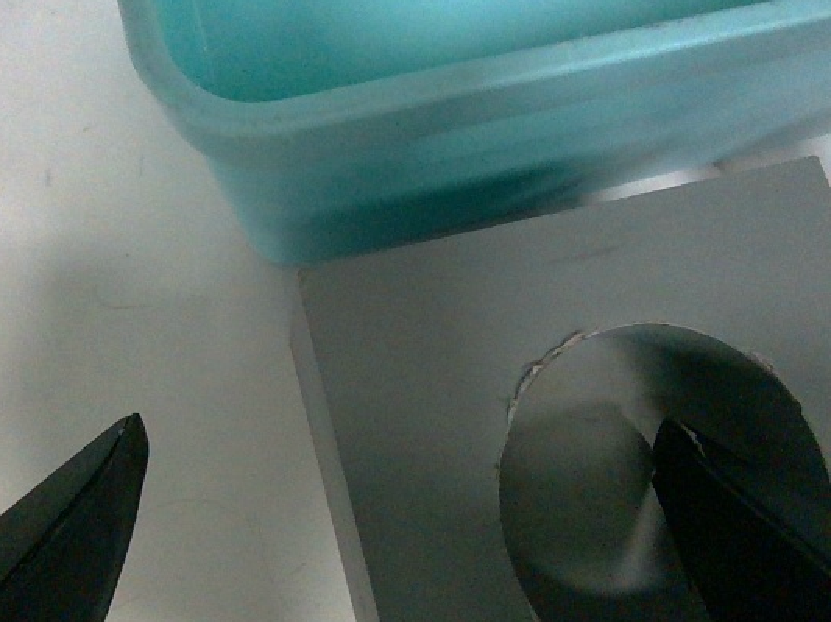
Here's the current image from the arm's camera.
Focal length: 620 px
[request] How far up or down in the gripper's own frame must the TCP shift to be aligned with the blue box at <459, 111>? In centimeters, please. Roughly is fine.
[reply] Up: 5 cm.
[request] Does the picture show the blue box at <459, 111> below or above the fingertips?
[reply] Above.
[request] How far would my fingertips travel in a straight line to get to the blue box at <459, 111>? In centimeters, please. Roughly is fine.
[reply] 5 cm.
